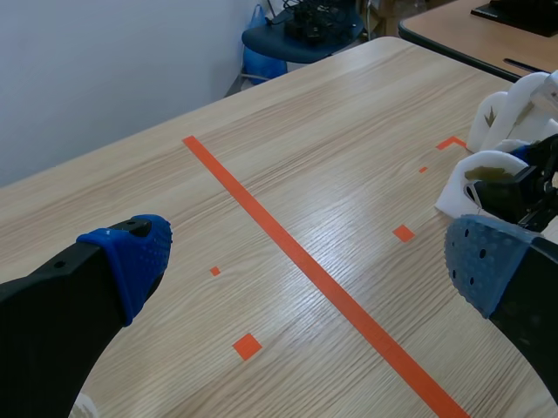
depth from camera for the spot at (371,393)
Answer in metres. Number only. 0.289
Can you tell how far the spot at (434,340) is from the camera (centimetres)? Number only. 31.7
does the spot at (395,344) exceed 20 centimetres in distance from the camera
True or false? True.
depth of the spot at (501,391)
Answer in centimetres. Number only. 28.7
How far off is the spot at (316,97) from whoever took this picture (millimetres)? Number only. 591
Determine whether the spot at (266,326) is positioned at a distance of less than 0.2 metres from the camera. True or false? False.
